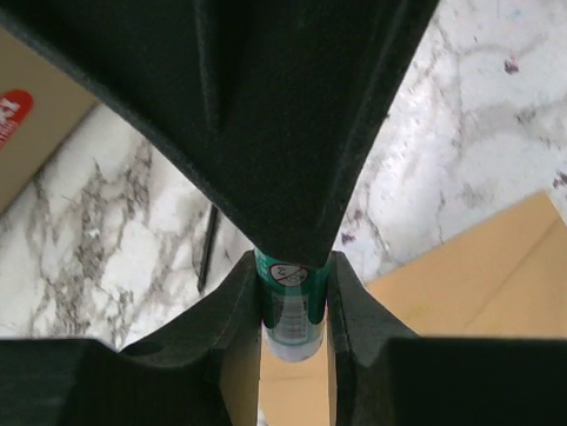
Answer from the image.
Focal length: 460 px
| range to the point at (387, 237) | 29.5 cm. |
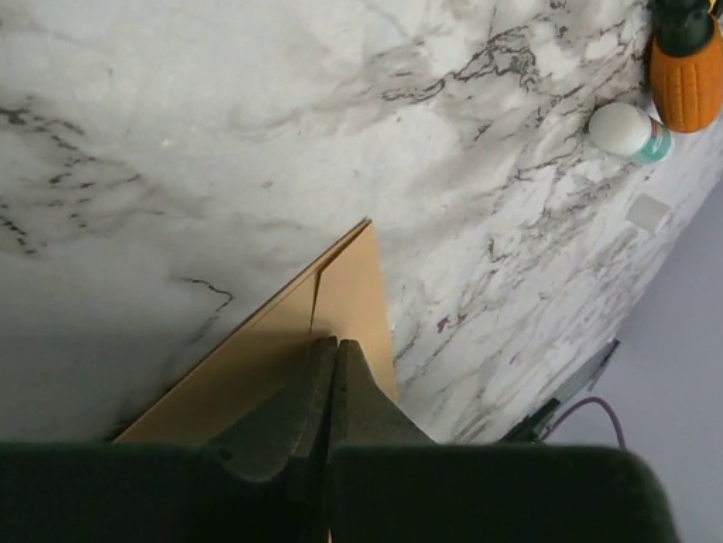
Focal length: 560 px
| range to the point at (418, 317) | 19.3 cm. |
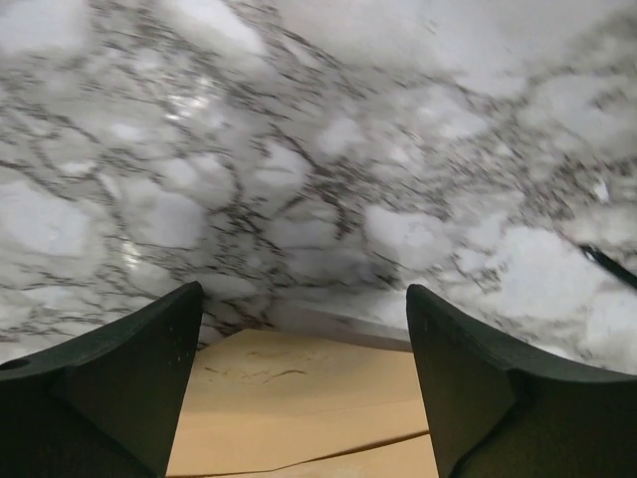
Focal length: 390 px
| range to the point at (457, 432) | 9.6 cm. |
